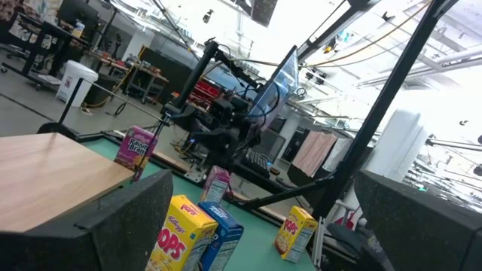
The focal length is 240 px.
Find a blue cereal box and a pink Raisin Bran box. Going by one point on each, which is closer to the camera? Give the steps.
Blue cereal box: pixel (228, 232), depth ≈ 34.1 cm
Pink Raisin Bran box: pixel (138, 138), depth ≈ 51.4 cm
Compare the depths: 34.1 < 51.4
Closer to the camera: blue cereal box
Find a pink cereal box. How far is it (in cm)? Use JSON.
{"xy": [218, 179], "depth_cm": 58.7}
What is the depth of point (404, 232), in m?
0.078
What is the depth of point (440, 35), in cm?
294.1
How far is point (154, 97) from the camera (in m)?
4.245
